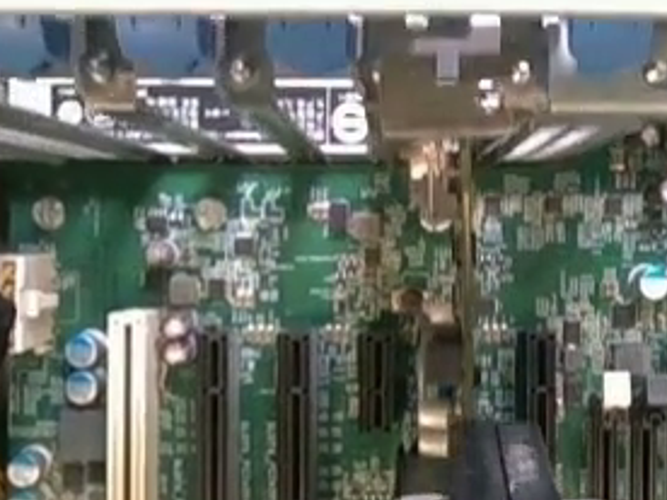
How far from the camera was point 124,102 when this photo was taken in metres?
0.14

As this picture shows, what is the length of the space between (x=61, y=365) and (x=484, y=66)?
15.8cm

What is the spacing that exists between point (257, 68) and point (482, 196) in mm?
120

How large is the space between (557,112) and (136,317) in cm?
13.5

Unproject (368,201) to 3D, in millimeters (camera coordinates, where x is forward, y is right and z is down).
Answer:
(249, 10, -13)

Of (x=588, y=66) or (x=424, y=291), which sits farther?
(x=424, y=291)

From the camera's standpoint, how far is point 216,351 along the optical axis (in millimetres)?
243

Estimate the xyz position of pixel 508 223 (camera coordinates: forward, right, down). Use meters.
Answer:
(0.247, 0.046, -0.007)

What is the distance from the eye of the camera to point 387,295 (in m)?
0.25

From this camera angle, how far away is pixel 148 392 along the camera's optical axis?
0.24 metres

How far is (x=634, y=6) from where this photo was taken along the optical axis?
9.5 cm

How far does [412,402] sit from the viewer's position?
248 millimetres

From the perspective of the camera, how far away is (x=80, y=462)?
0.25 m

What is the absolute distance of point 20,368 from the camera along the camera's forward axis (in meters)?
0.26

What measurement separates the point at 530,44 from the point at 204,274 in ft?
0.45

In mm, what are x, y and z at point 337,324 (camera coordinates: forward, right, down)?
(250, 1, 19)

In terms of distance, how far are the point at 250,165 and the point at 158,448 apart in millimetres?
76

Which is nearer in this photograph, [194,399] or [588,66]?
[588,66]

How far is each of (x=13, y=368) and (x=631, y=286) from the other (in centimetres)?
16.2

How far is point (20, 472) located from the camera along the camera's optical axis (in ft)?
0.81
